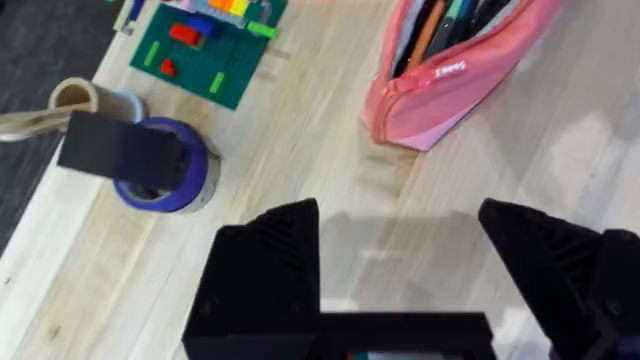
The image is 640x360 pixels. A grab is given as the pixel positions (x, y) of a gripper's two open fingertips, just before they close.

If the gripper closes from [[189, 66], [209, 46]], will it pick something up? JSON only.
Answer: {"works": false, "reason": "misses"}

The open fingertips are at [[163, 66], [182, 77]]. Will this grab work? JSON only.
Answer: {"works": true}

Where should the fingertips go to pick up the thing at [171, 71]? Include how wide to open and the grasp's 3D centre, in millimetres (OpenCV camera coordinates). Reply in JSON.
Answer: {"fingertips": [[161, 79], [180, 59]], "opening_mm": 32, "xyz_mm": [-173, -135, 430]}

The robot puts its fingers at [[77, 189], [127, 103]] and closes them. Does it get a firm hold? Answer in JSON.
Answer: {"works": true}

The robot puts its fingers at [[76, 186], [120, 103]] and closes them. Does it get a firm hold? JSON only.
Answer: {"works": true}

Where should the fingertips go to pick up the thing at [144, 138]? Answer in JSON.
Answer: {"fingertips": [[108, 192], [135, 113]]}

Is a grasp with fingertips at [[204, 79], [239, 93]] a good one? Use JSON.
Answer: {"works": true}

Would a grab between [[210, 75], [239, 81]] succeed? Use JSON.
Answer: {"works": true}

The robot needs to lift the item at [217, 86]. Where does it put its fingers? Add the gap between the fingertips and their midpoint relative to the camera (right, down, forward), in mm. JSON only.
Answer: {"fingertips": [[199, 94], [245, 76]], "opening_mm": 59, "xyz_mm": [-107, -110, 410]}

